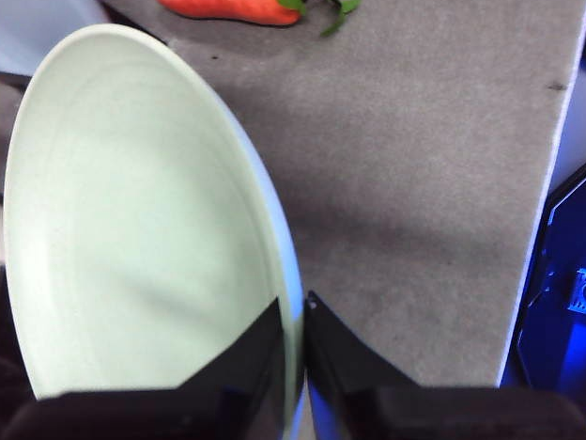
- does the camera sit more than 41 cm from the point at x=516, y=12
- no
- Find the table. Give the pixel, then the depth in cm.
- x=431, y=181, 26.6 cm
